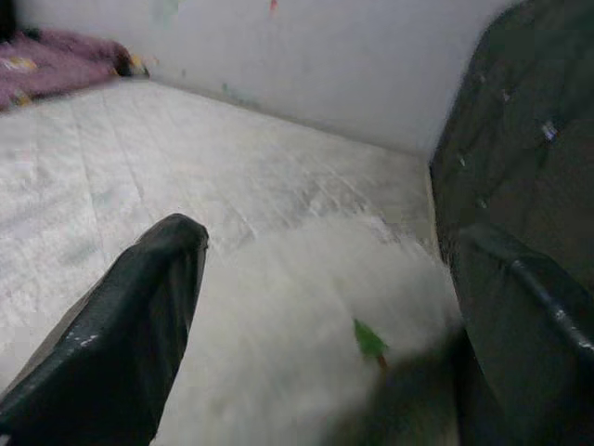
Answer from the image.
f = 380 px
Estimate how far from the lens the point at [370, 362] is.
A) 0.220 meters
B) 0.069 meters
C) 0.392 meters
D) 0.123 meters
C) 0.392 meters
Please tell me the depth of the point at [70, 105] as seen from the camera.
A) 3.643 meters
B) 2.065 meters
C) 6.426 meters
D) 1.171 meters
D) 1.171 meters
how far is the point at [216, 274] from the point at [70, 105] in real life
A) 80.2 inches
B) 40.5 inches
B) 40.5 inches
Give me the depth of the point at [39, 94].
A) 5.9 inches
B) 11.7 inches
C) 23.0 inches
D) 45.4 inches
D) 45.4 inches
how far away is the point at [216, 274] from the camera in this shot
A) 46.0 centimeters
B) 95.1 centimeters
A) 46.0 centimeters
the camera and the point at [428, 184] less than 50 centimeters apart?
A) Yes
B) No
B) No
